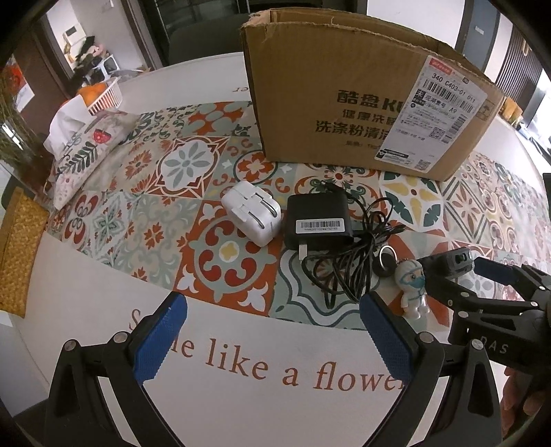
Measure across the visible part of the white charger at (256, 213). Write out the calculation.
Physical size ≈ 5.2 cm
Opposite edges: (230, 189), (277, 233)
Apparent size = sqrt((277 - 230)^2 + (233 - 189)^2) = 64 px
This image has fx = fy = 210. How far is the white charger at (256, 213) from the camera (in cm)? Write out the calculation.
Distance = focal length * physical size / apparent size = 210 * 5.2 / 64 = 17.1 cm
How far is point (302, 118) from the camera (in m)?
0.163
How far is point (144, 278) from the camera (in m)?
0.188
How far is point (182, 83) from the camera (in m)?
0.363
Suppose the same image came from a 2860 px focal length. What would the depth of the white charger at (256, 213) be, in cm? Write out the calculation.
Distance = focal length * physical size / apparent size = 2860 * 5.2 / 64 = 232.4 cm
